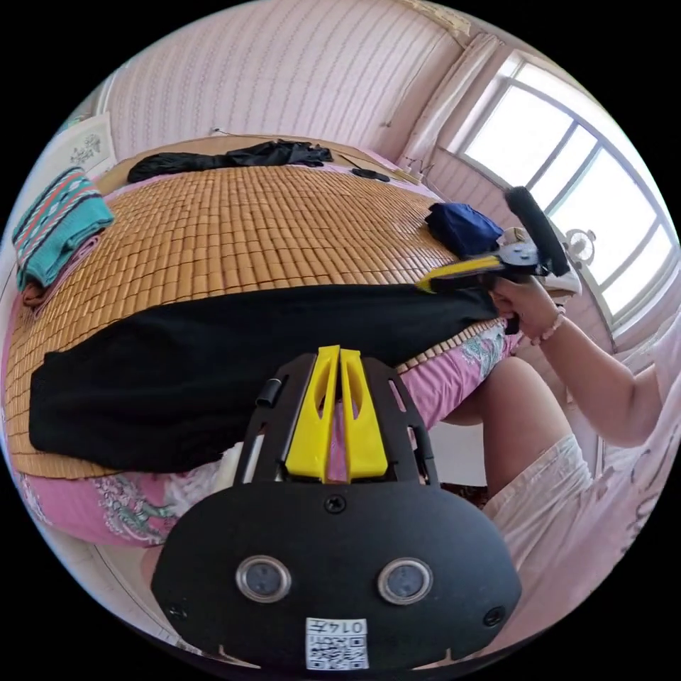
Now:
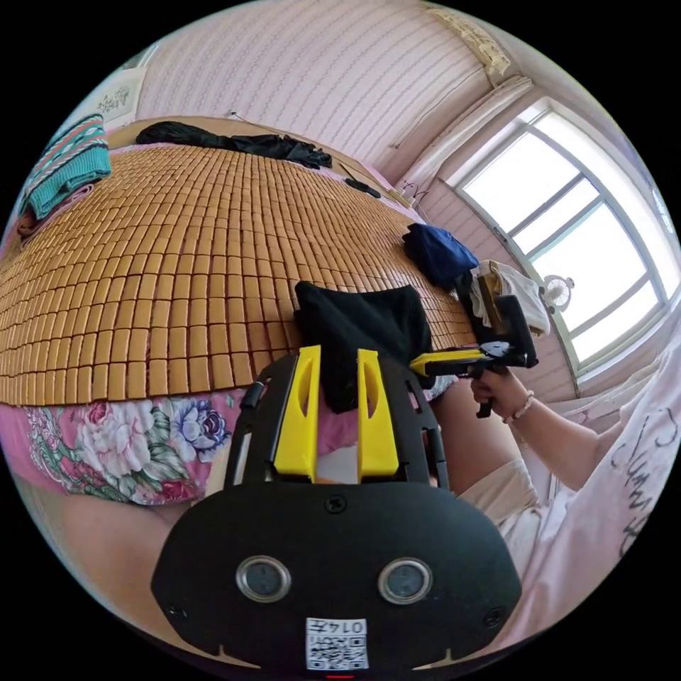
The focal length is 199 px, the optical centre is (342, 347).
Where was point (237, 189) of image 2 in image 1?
[255, 206]
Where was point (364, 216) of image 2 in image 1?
[382, 205]
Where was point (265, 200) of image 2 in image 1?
[286, 211]
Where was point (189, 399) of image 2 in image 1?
hidden
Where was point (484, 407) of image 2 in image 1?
moved
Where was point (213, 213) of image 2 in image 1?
[241, 238]
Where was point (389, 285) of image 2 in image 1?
[426, 272]
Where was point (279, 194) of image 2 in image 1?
[297, 202]
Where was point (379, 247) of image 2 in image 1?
[406, 234]
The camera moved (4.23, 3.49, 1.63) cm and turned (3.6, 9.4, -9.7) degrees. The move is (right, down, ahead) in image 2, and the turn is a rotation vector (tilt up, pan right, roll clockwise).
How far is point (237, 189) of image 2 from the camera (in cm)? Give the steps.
In image 1: (255, 206)
Lens distortion: too large to triangulate
Depth ≈ 36.6 cm
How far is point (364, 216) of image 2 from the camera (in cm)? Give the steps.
In image 1: (382, 205)
Lens distortion: too large to triangulate
Depth ≈ 66.6 cm
